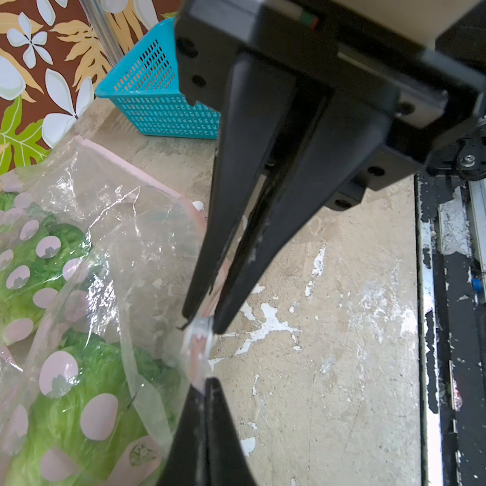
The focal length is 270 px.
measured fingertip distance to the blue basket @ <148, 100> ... 18 in.
